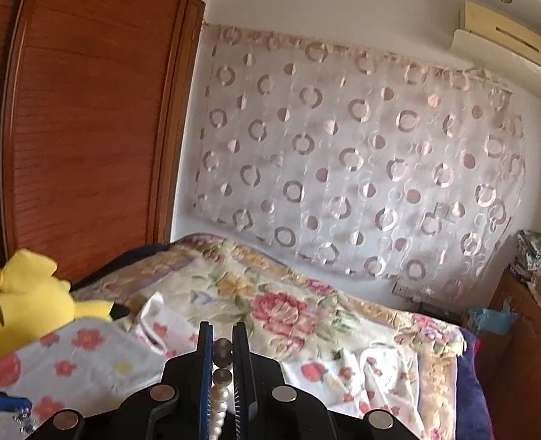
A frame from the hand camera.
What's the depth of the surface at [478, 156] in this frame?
About 162 centimeters.
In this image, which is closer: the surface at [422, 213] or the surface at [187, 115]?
The surface at [422, 213].
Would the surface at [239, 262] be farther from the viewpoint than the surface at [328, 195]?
No.
